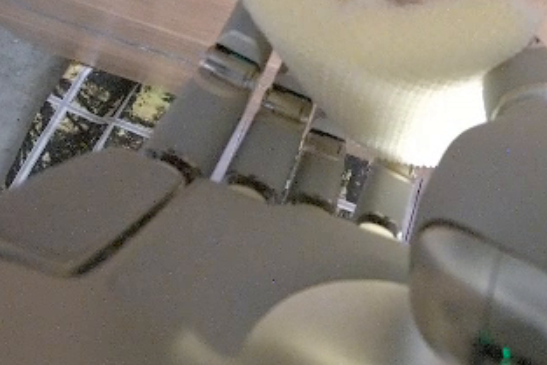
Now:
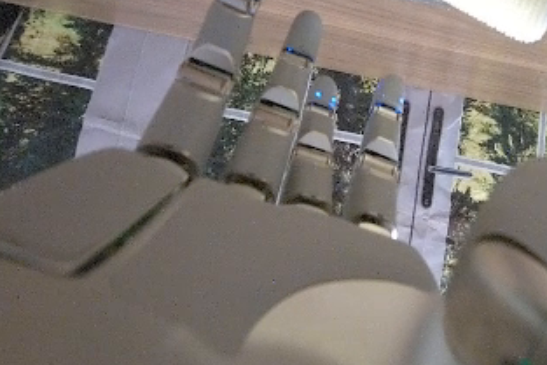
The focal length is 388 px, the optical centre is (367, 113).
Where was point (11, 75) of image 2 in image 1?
[121, 131]
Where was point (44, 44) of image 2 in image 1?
[147, 111]
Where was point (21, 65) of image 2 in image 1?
[129, 124]
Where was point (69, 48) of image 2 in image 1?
[162, 115]
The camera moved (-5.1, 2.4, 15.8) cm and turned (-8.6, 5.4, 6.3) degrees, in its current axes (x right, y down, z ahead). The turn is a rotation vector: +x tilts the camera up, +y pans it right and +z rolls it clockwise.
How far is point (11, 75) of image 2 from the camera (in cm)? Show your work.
In image 1: (121, 131)
Lens distortion: small
Without the rotation = (121, 131) rotated by (8.6, -5.4, -6.3) degrees = (67, 103)
Disparity in x = 67 - 11 = 56 px
Pixels from centre = 67 - 367 = -300 px
Depth = (focal length * move right - pixels from centre * move ahead) / disparity = (388 * (-5.1) - (-300) * 15.8) / 56 = (-1978.8 - (-4740)) / 56 = 2761.2 / 56 = 49.3 cm
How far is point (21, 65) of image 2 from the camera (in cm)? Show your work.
In image 1: (129, 124)
Lens distortion: small
Without the rotation = (129, 124) rotated by (8.6, -5.4, -6.3) degrees = (75, 94)
Disparity in x = 75 - 21 = 54 px
Pixels from centre = 75 - 367 = -292 px
Depth = (focal length * move right - pixels from centre * move ahead) / disparity = (388 * (-5.1) - (-292) * 15.8) / 54 = (-1978.8 - (-4613.6)) / 54 = 2634.8 / 54 = 48.8 cm
